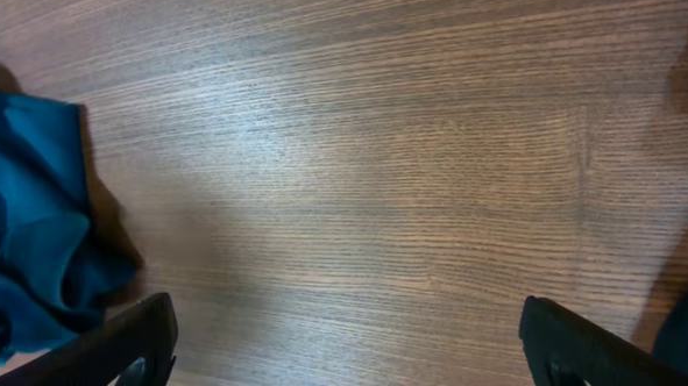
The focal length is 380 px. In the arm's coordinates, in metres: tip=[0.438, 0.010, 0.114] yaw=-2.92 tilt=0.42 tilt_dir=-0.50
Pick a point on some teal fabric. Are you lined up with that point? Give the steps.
Teal fabric: pixel (52, 271)
Where the gripper would land: (428, 206)
Offset right in the image ≈ -0.265 m
Offset up in the image ≈ -0.063 m
Image right, in the arm's axes = (cos(yaw), sin(yaw)) = (cos(-2.92), sin(-2.92)) = (-0.976, -0.220)
Image up, in the arm's axes = (-sin(yaw), cos(yaw)) = (0.220, -0.976)
Move = offset right × image right + offset up × image up = -0.265 × (-0.976, -0.220) + (-0.063) × (0.220, -0.976) = (0.245, 0.120) m
Goal = tip + move = (0.438, 0.010) + (0.245, 0.120) = (0.683, 0.130) m
Distance to move = √(0.245² + 0.120²) = 0.273 m
Lined up (within 0.02 m)? 0.273 ≥ 0.02, so no
